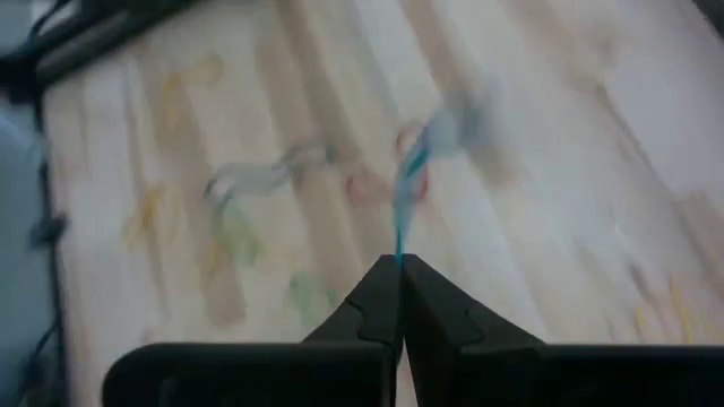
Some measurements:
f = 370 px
Input: I'd like the distance from the camera to the spot at pixel [431, 251]. A rough figure will do.
Output: Somewhere near 0.33 m.
Input: What is the Euclidean distance between the spot at pixel [350, 206] and the spot at pixel [572, 135]? A rough figure will do.
Output: They're about 0.21 m apart.
Input: How far is the spot at pixel [289, 219] from me, looking through this camera? A rough figure will do.
Output: 0.37 m.
Input: How do the spot at pixel [257, 112] and the spot at pixel [541, 208] compare, which is closer to the camera?
Output: The spot at pixel [541, 208] is in front.
